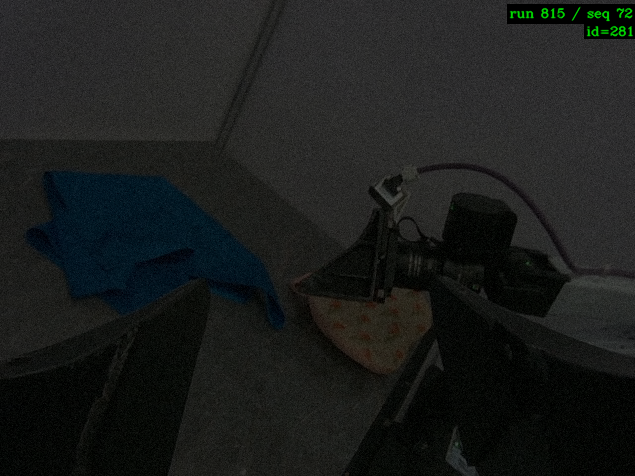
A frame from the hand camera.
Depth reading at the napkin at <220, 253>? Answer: about 631 mm
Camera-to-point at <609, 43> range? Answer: about 625 mm
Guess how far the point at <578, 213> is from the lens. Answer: about 703 mm
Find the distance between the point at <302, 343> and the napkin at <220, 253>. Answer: about 197 mm
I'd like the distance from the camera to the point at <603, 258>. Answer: about 699 mm
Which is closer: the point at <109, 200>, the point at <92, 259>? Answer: the point at <92, 259>
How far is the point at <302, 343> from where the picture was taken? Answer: about 571 mm
